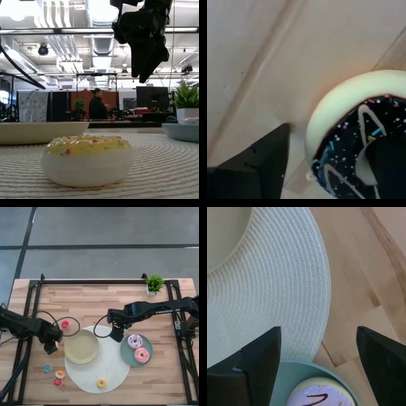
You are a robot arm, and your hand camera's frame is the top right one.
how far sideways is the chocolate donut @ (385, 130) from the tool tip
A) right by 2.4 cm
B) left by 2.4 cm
A

